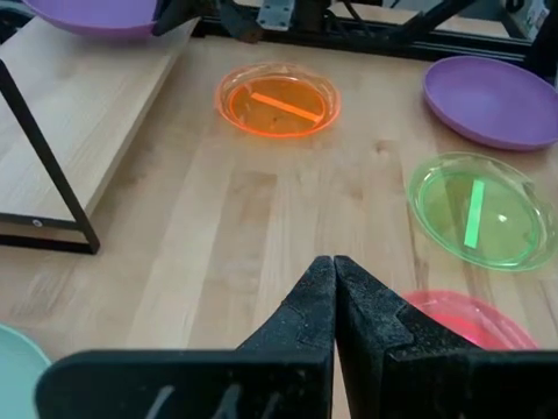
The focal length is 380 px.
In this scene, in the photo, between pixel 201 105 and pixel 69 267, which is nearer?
pixel 69 267

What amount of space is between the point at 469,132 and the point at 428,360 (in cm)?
47.3

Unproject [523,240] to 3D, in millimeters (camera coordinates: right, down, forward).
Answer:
(248, 31, 366)

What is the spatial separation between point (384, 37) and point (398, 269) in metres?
0.409

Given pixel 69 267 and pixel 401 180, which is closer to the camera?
pixel 69 267

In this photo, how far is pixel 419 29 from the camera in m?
0.570

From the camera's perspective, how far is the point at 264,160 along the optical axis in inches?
16.75

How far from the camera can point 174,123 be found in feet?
1.501

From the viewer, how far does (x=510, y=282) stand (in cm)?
33.5

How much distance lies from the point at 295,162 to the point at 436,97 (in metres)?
0.242

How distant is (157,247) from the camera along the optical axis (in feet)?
1.135

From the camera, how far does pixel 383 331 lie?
63 mm

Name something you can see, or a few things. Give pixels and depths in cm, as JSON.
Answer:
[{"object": "orange plate", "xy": [277, 101], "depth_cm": 49.4}]

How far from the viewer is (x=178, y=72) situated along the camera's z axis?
1.725 ft

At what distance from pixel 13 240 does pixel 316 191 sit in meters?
0.286

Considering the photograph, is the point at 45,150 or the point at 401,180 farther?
the point at 401,180

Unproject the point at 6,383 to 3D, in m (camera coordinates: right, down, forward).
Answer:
(-0.182, 0.117, 0.258)

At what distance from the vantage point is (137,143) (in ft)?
1.416
